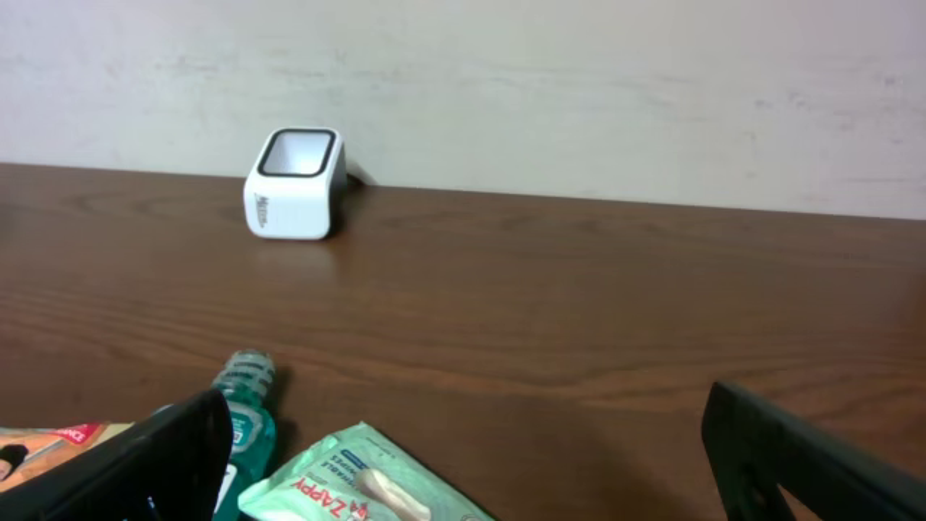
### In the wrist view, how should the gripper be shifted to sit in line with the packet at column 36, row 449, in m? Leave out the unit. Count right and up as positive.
(-0.201, -0.104)

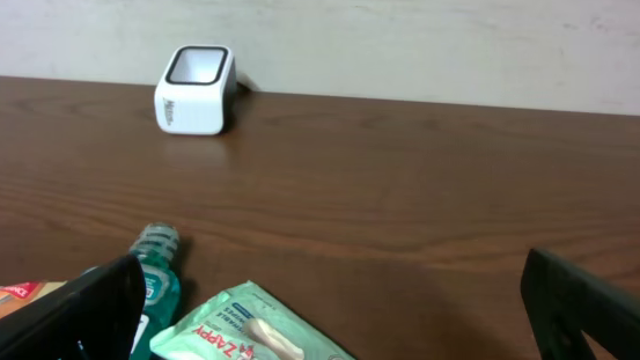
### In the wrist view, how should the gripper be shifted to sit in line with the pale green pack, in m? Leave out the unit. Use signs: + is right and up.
(-0.069, -0.117)

